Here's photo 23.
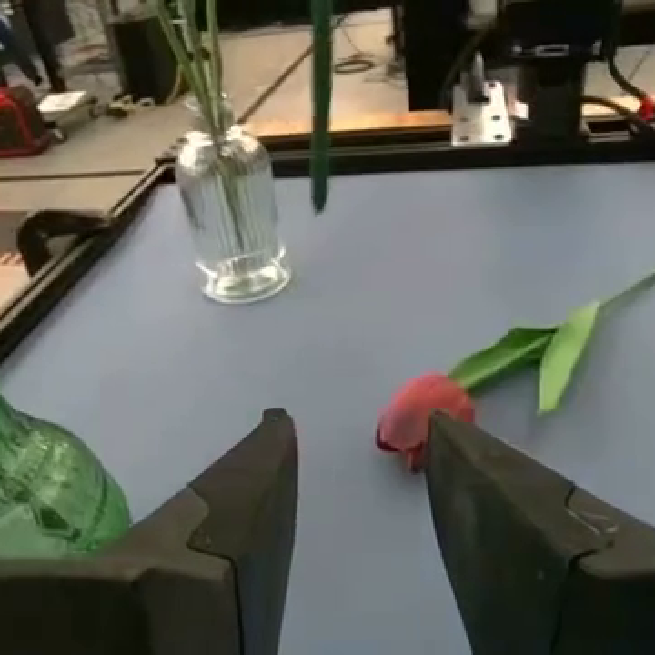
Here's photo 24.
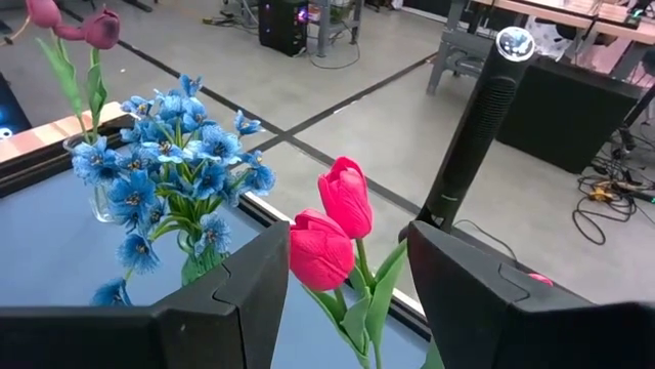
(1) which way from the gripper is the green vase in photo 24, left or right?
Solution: left
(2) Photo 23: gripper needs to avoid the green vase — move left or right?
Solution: right
